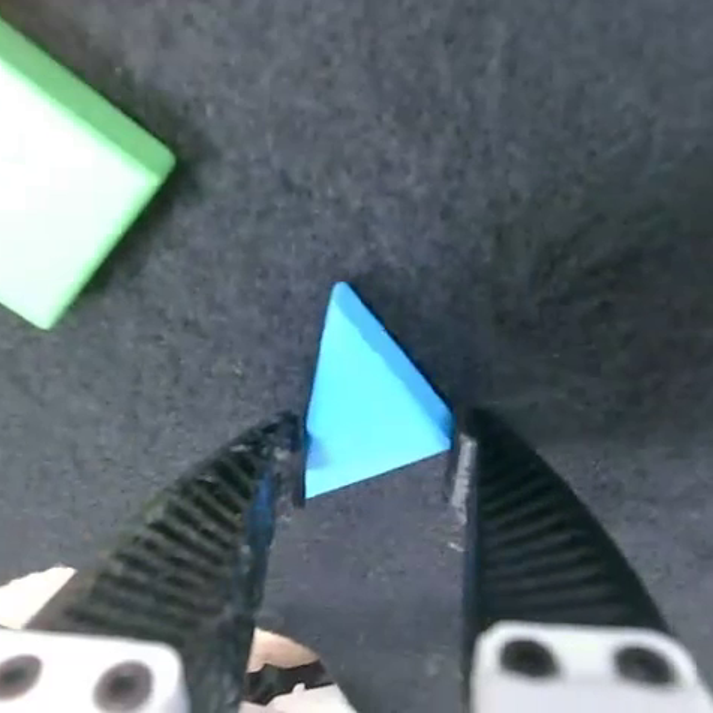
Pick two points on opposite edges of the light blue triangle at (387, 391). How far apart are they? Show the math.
Physical span ≈ 2.3 cm
Endpoints: (313, 389), (437, 393)
Apparent span = √((437 − 313)² + (393 − 389)²) = 124 px
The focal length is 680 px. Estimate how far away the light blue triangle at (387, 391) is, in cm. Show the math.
Depth = focal length × physical span ÷ apparent span = 680 × 2.3 ÷ 124 = 12.6 cm
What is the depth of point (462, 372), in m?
0.127
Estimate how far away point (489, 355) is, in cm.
12.4
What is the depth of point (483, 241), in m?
0.110
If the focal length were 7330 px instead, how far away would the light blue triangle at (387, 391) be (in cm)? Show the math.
Depth = focal length × physical span ÷ apparent span = 7330 × 2.3 ÷ 124 = 136.0 cm
